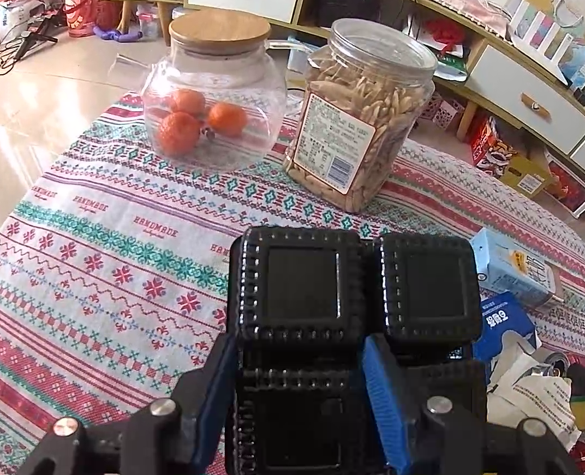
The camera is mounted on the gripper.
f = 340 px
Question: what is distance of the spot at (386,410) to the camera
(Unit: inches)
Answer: About 3.1 in.

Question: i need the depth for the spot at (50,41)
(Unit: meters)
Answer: 1.004 m or so.

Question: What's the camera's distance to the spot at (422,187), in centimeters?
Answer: It's 34.5 cm away.

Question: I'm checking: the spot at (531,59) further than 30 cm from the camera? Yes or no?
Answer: Yes.

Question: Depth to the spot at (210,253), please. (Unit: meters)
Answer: Roughly 0.255 m from the viewpoint.

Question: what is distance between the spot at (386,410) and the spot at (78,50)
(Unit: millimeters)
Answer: ~1520 mm

